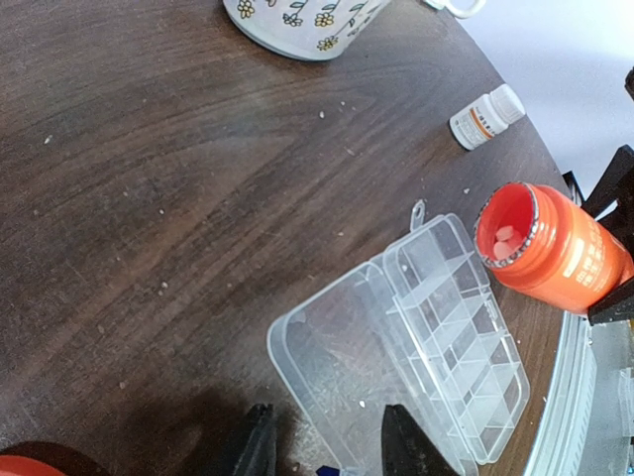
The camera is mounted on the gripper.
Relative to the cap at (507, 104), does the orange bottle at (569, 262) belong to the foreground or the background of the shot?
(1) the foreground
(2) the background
(1) the foreground
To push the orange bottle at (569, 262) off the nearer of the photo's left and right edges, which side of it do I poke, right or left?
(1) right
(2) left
(2) left
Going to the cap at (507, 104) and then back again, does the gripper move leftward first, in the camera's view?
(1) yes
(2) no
(2) no
